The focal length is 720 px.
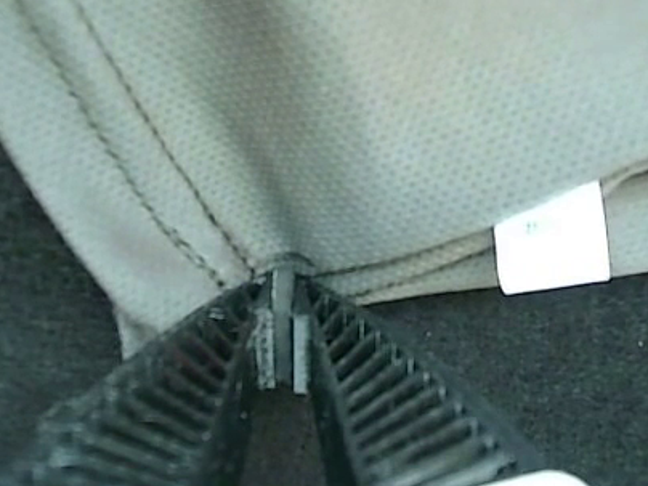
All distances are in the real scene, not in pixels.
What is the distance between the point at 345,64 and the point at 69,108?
54 mm

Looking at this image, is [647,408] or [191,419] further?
[647,408]

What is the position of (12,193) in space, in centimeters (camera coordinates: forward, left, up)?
(13.9, 5.8, 0.9)

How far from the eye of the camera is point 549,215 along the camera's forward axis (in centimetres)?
15.4

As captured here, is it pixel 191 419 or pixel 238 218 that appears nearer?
pixel 191 419

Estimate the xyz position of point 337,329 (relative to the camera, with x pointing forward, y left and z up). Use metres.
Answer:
(0.133, -0.003, -0.016)

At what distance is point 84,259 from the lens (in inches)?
5.82

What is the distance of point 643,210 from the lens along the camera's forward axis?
162mm

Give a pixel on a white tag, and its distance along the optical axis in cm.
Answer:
(554, 236), 15.4 cm

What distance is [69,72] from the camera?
0.140 meters

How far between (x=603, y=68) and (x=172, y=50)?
8.9cm

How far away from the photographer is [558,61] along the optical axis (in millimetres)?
145

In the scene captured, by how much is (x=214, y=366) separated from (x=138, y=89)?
0.190 ft

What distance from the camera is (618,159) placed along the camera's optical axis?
0.147m

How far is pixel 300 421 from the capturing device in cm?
16.3

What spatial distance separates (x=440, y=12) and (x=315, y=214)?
48 mm

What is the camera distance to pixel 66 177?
5.69 inches
